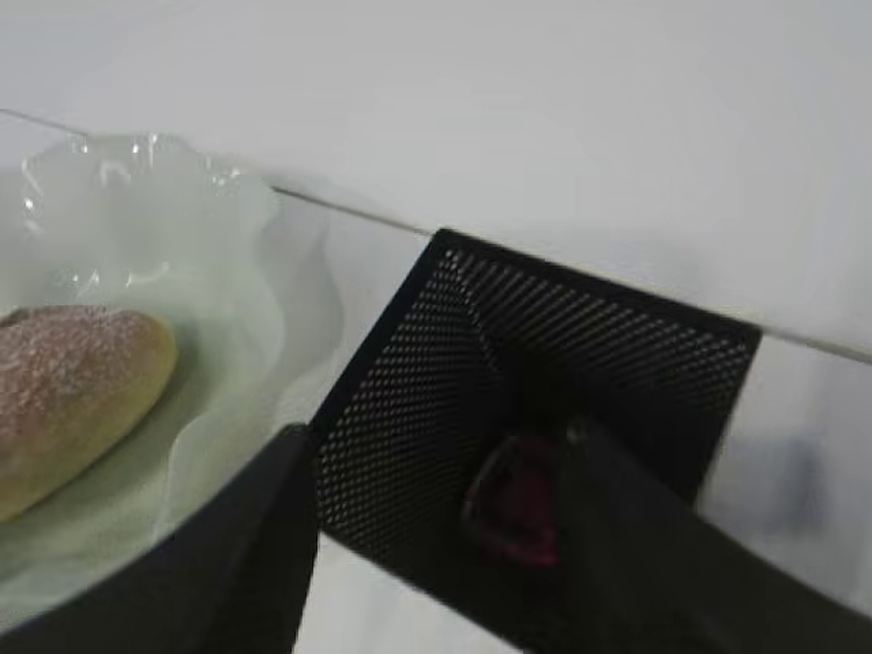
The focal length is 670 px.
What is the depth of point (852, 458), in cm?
20.7
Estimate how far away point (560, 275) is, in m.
0.141
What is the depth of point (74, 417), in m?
0.238
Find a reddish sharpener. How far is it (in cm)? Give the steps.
Location: (518, 503)
Endpoints: (507, 438), (507, 556)
Apparent span = 556 - 438 = 118 px
Physical span ≈ 3.6 cm
Depth = focal length * physical span / apparent span = 670 * 3.6 / 118 = 20.4 cm
